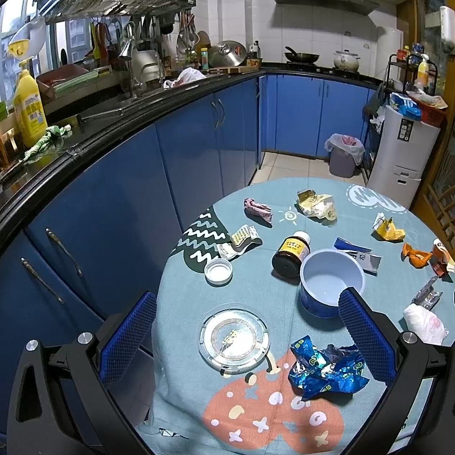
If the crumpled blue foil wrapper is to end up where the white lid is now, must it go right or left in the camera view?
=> Left
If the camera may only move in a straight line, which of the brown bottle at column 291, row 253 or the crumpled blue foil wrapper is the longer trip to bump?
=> The brown bottle
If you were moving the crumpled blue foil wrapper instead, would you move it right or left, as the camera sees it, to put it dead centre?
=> Left
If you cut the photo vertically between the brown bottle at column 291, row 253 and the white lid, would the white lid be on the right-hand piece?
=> No
